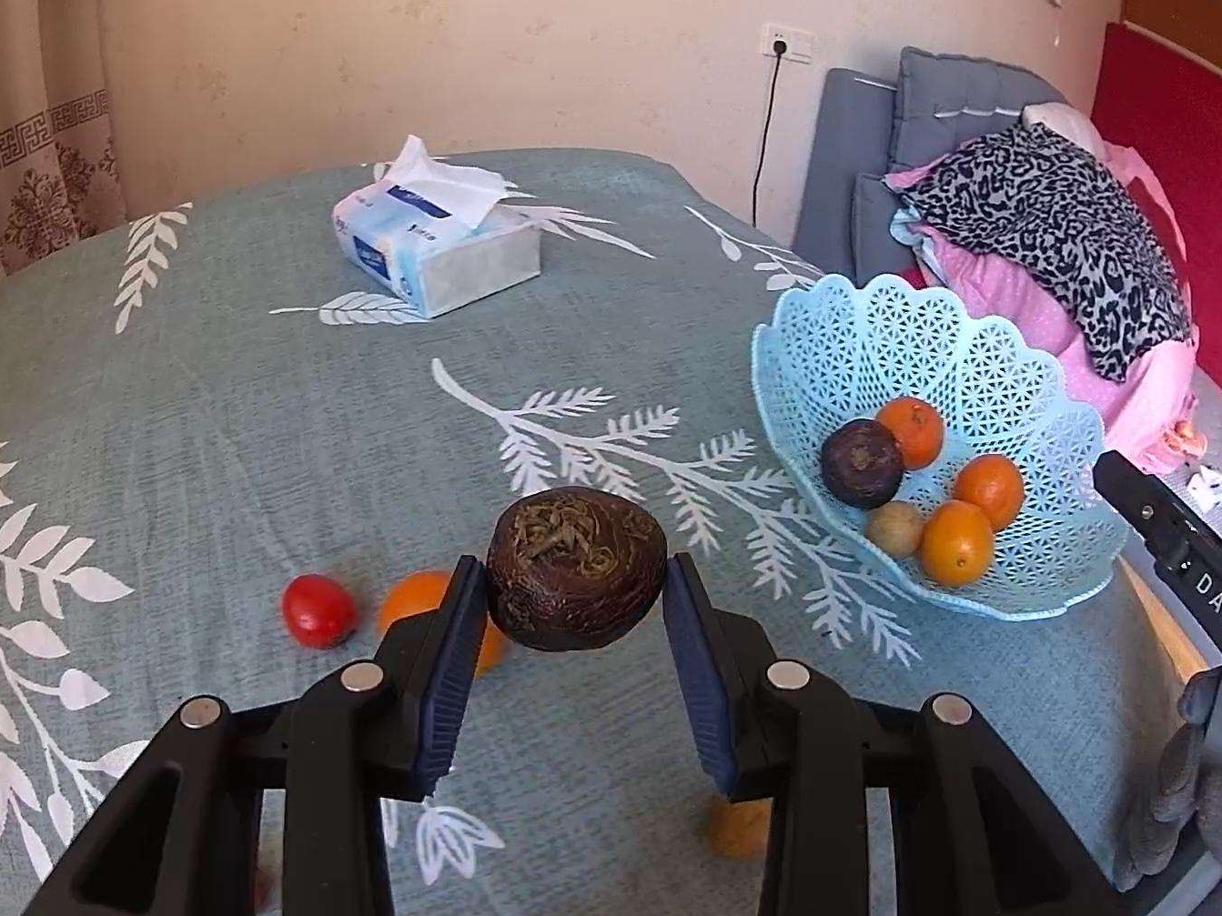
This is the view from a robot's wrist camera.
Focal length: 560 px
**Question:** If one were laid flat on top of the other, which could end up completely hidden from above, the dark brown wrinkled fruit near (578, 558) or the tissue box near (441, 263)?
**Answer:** The dark brown wrinkled fruit

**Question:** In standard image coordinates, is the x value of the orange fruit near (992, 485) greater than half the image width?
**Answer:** Yes

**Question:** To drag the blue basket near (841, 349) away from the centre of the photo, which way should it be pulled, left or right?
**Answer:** Right

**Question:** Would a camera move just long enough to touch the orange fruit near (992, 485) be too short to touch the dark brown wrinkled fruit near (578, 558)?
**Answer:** No

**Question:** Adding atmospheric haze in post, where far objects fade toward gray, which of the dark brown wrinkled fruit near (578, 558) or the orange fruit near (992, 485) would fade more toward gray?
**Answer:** The orange fruit

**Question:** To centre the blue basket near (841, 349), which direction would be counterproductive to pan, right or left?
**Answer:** Left

